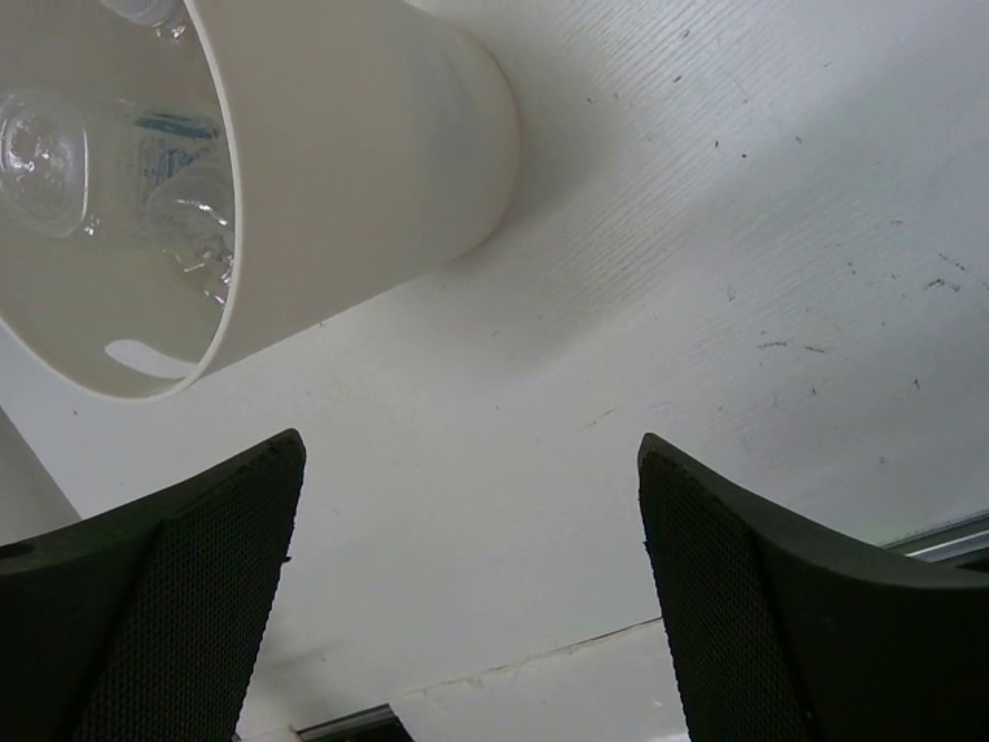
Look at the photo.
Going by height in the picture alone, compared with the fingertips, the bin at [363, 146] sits higher.
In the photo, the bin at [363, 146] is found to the left of the gripper.
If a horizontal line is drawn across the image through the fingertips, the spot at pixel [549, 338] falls above it.
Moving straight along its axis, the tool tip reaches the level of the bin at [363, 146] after 132 mm.
